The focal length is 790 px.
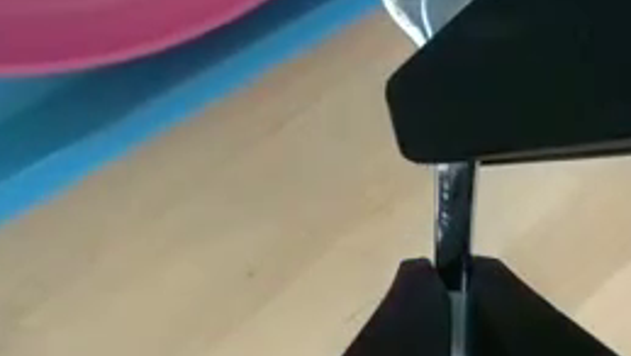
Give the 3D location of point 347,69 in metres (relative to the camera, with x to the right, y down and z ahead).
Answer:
(0.011, -0.036, 0.263)

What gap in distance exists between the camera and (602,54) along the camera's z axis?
0.280ft

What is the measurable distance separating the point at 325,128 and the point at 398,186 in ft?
0.120

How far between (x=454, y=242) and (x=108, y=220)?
161mm

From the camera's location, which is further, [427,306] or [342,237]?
[342,237]

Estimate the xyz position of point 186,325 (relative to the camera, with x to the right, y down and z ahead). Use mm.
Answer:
(-42, 48, 263)

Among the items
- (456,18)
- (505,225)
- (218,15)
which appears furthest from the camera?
(505,225)

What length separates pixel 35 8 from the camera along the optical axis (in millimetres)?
200

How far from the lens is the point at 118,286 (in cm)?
25.1

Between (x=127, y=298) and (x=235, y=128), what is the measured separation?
0.063 metres

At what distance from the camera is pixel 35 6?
0.200 meters

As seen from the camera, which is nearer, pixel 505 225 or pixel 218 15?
pixel 218 15

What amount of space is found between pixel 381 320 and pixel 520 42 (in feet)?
0.119

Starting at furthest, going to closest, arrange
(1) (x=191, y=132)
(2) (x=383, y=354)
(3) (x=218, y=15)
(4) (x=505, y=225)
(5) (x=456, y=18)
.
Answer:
(4) (x=505, y=225)
(1) (x=191, y=132)
(3) (x=218, y=15)
(5) (x=456, y=18)
(2) (x=383, y=354)

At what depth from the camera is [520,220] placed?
30.6 cm

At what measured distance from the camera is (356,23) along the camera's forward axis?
0.261 meters

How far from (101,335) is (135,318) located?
0.037 ft

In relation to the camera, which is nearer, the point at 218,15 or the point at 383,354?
the point at 383,354

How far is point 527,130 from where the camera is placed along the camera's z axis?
9.3 cm

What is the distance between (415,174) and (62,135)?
12.3 centimetres

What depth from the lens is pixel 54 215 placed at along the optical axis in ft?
0.784

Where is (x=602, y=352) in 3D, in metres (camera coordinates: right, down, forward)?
(0.028, 0.017, 0.075)

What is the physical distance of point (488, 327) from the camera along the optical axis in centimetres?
8.2
